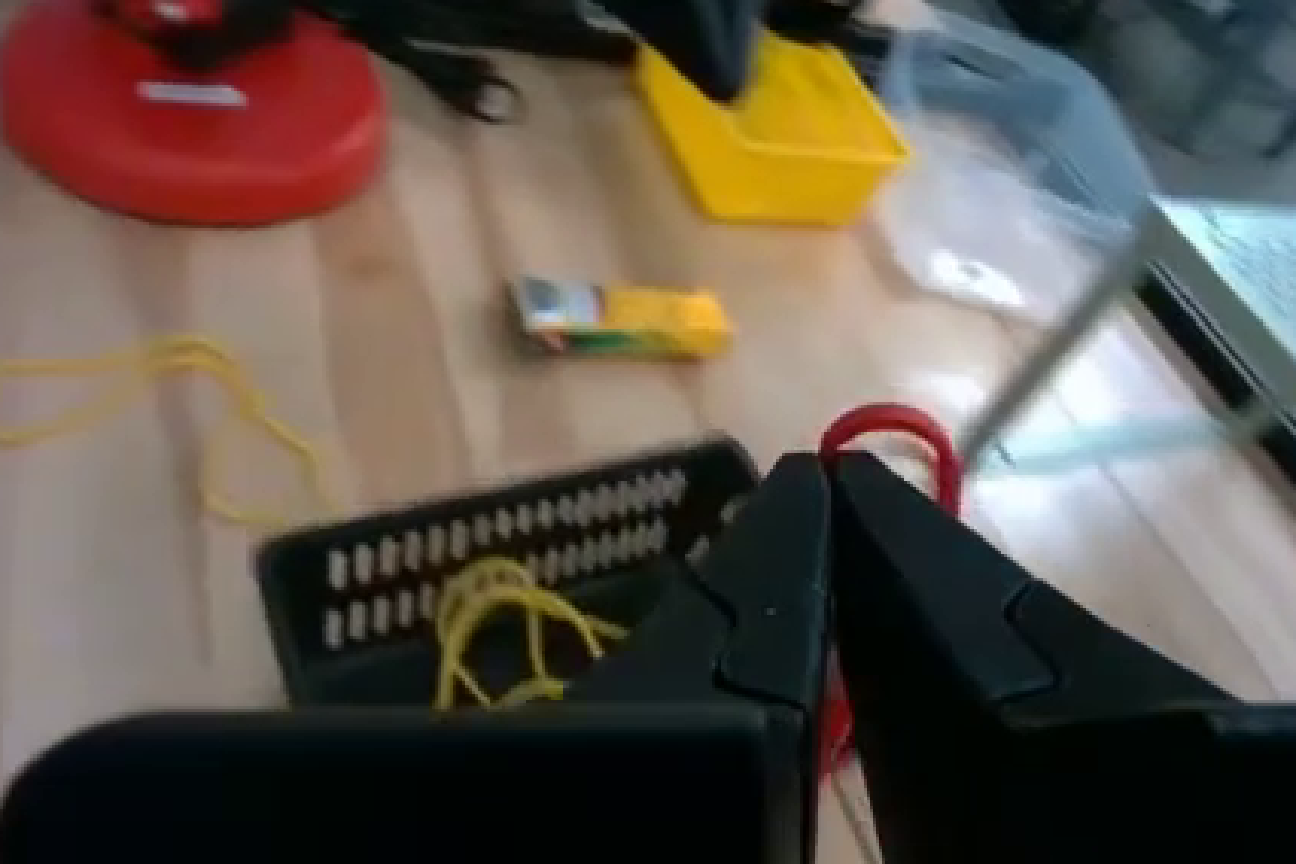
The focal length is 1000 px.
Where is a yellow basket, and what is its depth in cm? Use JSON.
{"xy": [789, 153], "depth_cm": 49.4}
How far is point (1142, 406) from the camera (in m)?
0.557
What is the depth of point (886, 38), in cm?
70.1
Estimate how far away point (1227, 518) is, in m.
0.516
